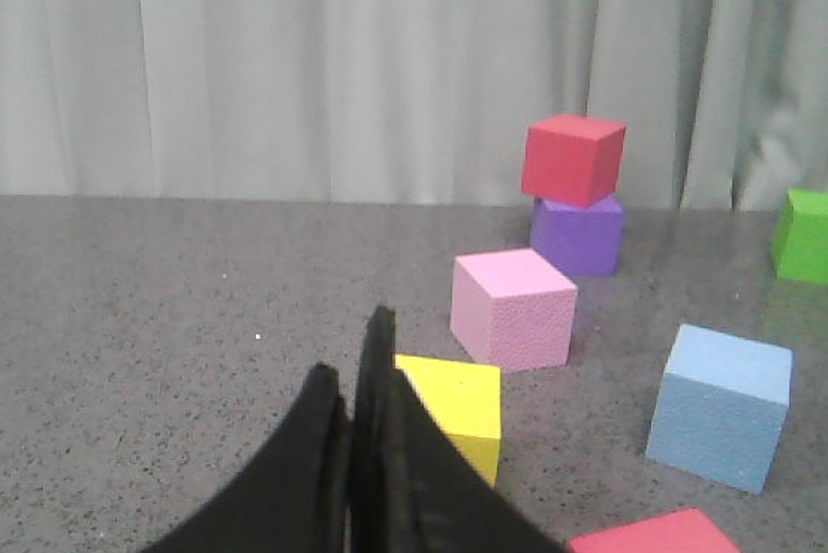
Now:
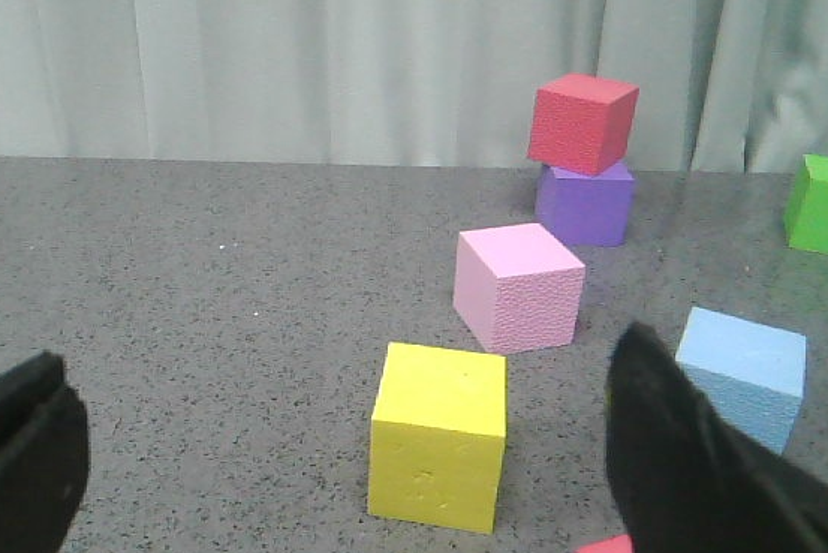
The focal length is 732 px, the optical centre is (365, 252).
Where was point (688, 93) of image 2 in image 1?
[674, 134]
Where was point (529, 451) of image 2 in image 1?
[525, 463]
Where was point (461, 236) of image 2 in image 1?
[458, 261]
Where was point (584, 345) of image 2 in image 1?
[578, 365]
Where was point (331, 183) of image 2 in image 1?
[331, 218]
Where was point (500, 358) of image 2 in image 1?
[495, 369]
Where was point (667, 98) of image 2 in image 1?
[654, 138]
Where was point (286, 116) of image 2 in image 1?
[288, 154]
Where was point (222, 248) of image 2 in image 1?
[224, 276]
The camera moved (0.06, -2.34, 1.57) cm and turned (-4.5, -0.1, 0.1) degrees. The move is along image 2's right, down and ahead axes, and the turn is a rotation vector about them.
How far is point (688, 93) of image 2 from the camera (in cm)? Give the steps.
Match in image 1: (674, 134)
Lens distortion: small
Without the rotation = (674, 134) rotated by (4.5, 0.1, -0.1) degrees = (680, 73)
Disparity in y = 73 - 93 = -20 px
Pixels from centre = 73 - 252 = -179 px
Depth = (focal length * move down - pixels from centre * move ahead) / disparity = (732 * (-2.34) - (-179) * 1.57) / (-20) = (-1712.88 - (-281.03)) / (-20) = -1431.85 / (-20) = 71.6 cm
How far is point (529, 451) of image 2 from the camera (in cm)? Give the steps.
Match in image 1: (525, 463)
Lens distortion: small
Without the rotation = (525, 463) rotated by (4.5, 0.1, -0.1) degrees = (524, 402)
Disparity in y = 402 - 451 = -49 px
Pixels from centre = 402 - 252 = 150 px
Depth = (focal length * move down - pixels from centre * move ahead) / disparity = (732 * (-2.34) - 150 * 1.57) / (-49) = (-1712.88 - 235.5) / (-49) = -1948.38 / (-49) = 39.8 cm
